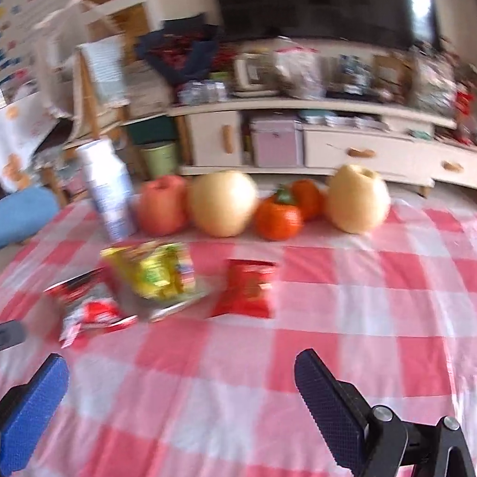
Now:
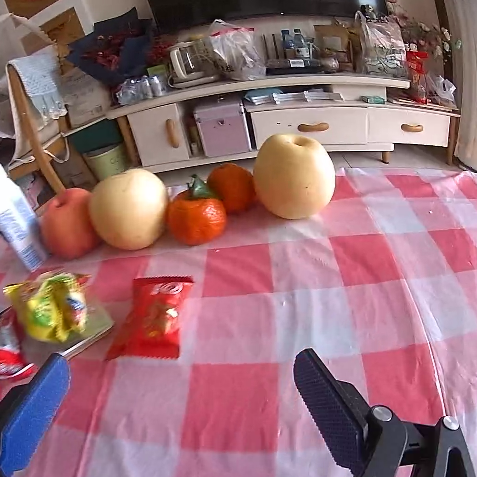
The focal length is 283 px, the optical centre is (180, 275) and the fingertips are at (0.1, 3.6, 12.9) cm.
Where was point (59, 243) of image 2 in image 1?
[154, 220]
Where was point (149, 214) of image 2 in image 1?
[243, 209]
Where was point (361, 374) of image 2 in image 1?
[396, 351]
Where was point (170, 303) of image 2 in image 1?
[262, 280]
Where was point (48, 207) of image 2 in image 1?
[145, 188]
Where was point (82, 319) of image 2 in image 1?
[188, 283]
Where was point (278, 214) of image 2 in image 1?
[339, 226]
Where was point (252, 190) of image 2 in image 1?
[321, 204]
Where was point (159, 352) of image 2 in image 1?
[257, 314]
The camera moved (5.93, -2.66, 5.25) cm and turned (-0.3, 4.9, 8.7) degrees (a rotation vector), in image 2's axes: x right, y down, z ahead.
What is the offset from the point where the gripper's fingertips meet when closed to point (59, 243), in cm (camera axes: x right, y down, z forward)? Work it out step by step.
Same point in image 1: (154, 220)
Lens distortion: too large to triangulate
Depth: about 28.2 cm
Right of the camera: about -13.1 cm
Down from the camera: about -3.5 cm
Offset = (right, down, depth) - fingertips = (-13.1, -3.5, 28.2) - (0.1, 3.6, 12.9) = (-13.2, -7.1, 15.3) cm
If I closed now, would that point be between the fingertips? no
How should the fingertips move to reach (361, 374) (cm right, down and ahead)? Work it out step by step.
Same point in image 1: (396, 351)
Lens distortion: too large to triangulate
Depth: about 13.8 cm
Right of the camera: about 11.0 cm
Down from the camera: about 6.0 cm
Offset = (right, down, depth) - fingertips = (11.0, 6.0, 13.8) - (0.1, 3.6, 12.9) = (10.9, 2.4, 0.9) cm
If I closed now, would that point be between the fingertips? no
